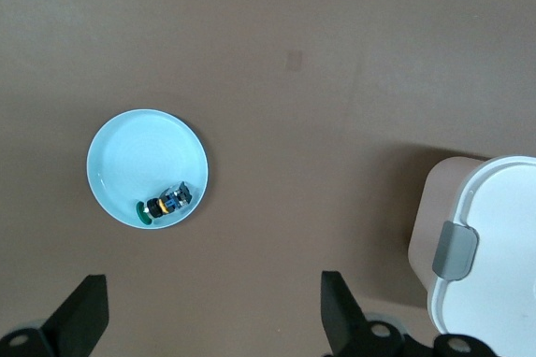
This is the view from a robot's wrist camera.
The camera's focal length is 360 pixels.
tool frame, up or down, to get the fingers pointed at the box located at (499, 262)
down
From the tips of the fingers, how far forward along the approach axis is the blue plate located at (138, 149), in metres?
0.399 m
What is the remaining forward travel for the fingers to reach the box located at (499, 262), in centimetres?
23.0 cm
